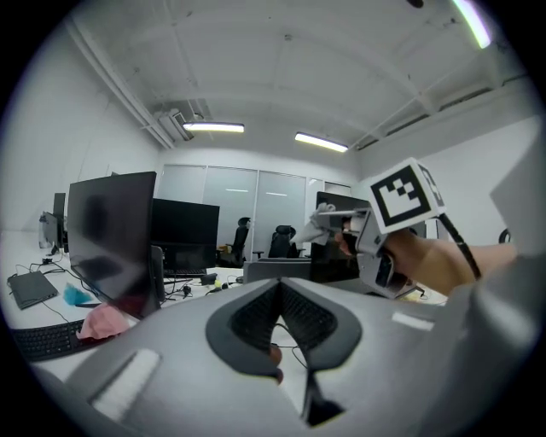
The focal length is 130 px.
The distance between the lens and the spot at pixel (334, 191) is 125.3 inches.
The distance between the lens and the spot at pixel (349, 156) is 129.9 inches.
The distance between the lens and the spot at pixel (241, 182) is 107.6 inches.
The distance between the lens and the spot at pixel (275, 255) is 90.0 inches.
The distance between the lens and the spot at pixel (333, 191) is 125.1 inches.
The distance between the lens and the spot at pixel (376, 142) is 104.6 inches.
